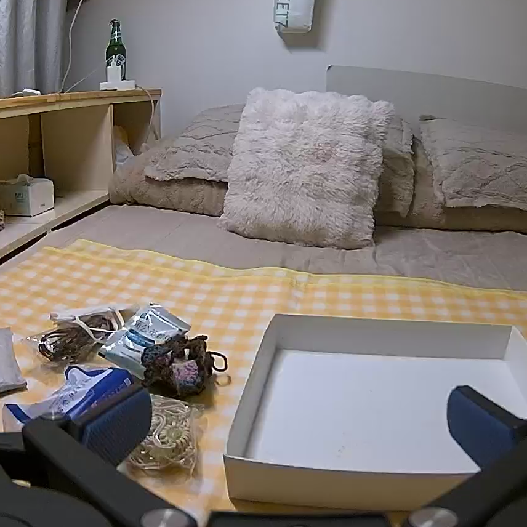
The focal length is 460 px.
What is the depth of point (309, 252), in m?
0.94
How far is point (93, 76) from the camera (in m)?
1.38
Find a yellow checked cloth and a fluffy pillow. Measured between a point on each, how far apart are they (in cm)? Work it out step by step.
Yellow checked cloth: at (229, 305), depth ≈ 70.3 cm
Fluffy pillow: at (305, 169), depth ≈ 97.3 cm
Difference across the image ≈ 29.9 cm
Depth difference = 97.3 - 70.3 = 27.0 cm
Total distance = √(difference across the image² + depth difference²) = √(29.9² + 27.0²) = 40.3 cm
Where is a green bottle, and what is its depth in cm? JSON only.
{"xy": [116, 50], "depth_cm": 130.4}
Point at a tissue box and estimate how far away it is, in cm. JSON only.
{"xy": [24, 194], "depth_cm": 91.4}
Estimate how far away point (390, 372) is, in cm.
53.7
